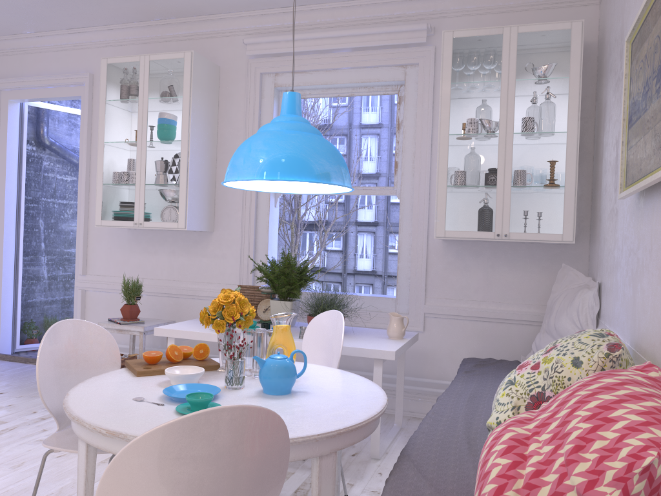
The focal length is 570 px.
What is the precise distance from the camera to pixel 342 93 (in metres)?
4.36

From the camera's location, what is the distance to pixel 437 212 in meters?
3.60

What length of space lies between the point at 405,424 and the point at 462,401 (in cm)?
127

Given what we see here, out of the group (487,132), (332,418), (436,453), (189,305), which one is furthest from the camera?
(189,305)

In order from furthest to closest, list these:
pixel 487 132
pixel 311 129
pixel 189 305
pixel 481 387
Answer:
pixel 189 305 → pixel 487 132 → pixel 481 387 → pixel 311 129

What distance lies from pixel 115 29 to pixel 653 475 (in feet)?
16.3

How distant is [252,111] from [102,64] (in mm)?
1206

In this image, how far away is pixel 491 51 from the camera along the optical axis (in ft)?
11.5

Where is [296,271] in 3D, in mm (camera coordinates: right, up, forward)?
(-219, -152, 3703)

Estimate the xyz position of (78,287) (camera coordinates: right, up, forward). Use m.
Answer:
(-2.18, -0.34, 4.95)

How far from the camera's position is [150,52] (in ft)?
15.6

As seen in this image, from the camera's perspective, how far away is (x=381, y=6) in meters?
4.10

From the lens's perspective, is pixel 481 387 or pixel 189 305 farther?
pixel 189 305

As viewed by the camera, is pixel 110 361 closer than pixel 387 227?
Yes

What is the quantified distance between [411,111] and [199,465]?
3.38m

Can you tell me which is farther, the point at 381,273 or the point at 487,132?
the point at 381,273

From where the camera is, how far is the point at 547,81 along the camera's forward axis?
3.40 meters

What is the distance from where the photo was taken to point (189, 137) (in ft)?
13.7

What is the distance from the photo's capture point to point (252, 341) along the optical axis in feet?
6.91

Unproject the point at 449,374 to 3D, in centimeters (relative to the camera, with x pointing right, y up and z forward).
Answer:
(82, -88, 396)

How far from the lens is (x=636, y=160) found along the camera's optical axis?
192 cm

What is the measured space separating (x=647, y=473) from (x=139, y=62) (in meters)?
4.22

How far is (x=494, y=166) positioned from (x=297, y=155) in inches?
67.3
